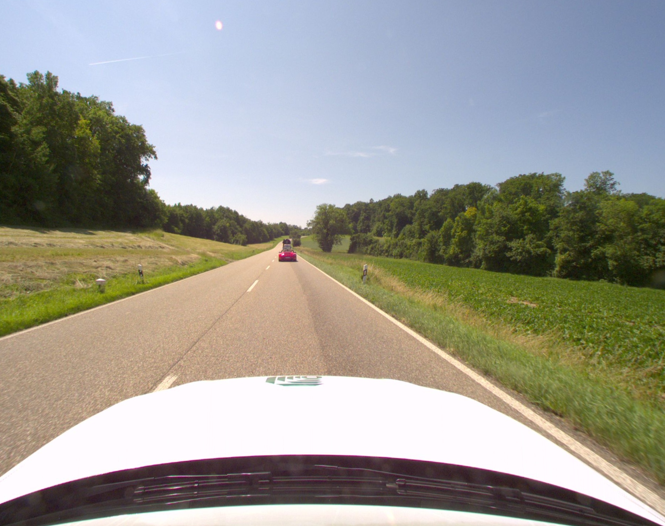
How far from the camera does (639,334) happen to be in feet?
53.3

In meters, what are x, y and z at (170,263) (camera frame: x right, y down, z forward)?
(-11.43, 0.04, 22.77)

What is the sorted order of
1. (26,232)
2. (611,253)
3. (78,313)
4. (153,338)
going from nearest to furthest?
(153,338) → (78,313) → (26,232) → (611,253)

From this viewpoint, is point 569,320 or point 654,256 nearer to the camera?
point 569,320

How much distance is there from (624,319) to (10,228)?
45.4 metres

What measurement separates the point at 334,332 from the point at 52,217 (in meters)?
46.1

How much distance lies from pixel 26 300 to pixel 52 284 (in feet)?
6.76

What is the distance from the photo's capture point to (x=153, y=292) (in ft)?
37.6

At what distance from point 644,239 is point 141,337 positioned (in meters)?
73.8

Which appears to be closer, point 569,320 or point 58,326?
point 58,326

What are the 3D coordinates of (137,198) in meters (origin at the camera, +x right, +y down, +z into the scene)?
(-38.87, -12.48, 63.18)

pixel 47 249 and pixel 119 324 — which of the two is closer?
pixel 119 324

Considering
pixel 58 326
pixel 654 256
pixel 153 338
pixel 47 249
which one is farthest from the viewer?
pixel 654 256

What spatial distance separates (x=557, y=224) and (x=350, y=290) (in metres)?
70.8

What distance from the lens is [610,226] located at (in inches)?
2447

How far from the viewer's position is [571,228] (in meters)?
72.9

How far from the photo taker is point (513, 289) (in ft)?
118

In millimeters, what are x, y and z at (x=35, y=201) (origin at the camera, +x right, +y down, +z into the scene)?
(-31563, -6312, 32405)

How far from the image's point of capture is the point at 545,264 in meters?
73.6

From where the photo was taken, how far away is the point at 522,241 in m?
73.5

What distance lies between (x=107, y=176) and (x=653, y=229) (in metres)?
90.0

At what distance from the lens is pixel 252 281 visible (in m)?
15.2

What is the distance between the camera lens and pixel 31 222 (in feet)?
108
